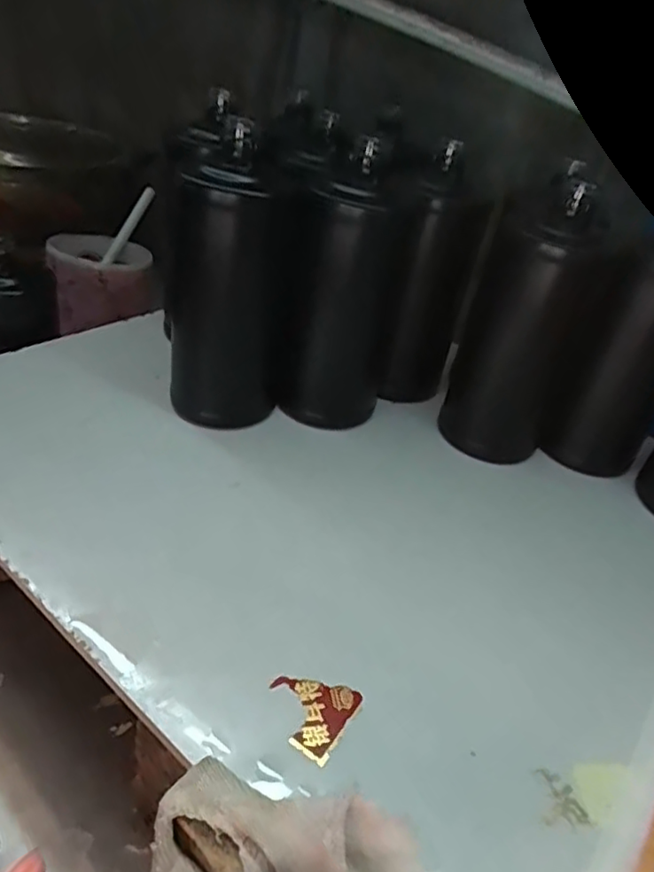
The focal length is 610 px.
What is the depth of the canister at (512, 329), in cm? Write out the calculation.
Edge pixels: (577, 160), (478, 460)
Actual span ~ 23.1 cm
Apparent span = sqrt((577 - 478)**2 + (460 - 160)**2) = 316 px
Distance = focal length * actual span / apparent span = 610 * 23.1 / 316 = 44.6 cm
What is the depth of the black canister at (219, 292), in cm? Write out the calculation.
Edge pixels: (235, 121), (235, 429)
Actual span ~ 21.0 cm
Apparent span = 429 - 121 = 308 px
Distance = focal length * actual span / apparent span = 610 * 21.0 / 308 = 41.6 cm
